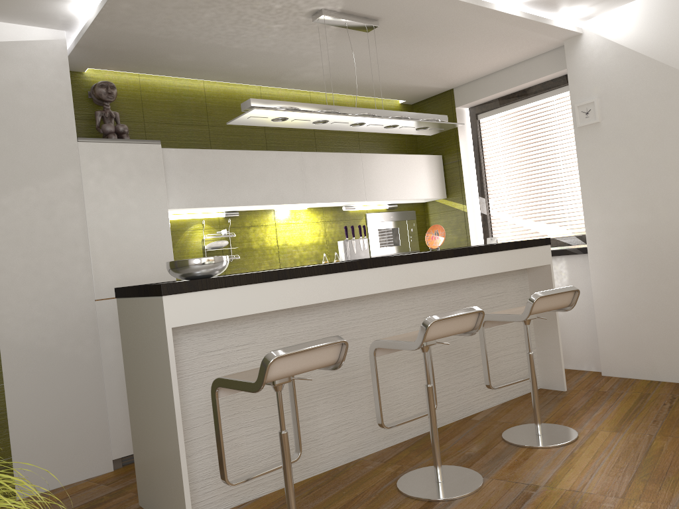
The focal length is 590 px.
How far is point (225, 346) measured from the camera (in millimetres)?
2920

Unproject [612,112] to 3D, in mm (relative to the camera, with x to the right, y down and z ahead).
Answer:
(2043, -1065, 4403)

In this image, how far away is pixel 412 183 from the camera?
5.60 m

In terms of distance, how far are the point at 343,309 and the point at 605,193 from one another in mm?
2431

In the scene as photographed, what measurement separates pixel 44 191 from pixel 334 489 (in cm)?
241

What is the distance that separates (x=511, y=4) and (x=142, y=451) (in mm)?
3626

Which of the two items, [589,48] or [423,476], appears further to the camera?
[589,48]

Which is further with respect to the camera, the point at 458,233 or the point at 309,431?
the point at 458,233

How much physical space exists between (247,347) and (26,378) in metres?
1.41

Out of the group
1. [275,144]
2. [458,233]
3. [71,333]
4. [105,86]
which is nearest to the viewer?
[71,333]

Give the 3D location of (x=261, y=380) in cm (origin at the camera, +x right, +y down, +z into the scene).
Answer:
(-28, 45, 211)

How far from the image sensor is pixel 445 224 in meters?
5.94

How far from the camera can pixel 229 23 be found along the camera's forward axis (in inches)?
142

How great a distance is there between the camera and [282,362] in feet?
7.08

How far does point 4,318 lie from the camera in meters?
3.35

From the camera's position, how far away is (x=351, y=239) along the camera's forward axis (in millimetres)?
5524

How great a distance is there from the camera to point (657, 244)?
4230mm

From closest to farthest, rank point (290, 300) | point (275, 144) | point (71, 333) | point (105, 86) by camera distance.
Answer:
point (290, 300)
point (71, 333)
point (105, 86)
point (275, 144)

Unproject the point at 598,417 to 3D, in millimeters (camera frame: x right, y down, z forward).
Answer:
(1596, 1007, 3624)

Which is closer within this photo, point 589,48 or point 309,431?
point 309,431

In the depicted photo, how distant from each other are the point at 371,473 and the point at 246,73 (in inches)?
122

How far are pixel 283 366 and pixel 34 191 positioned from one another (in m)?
2.22

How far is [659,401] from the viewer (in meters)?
3.81
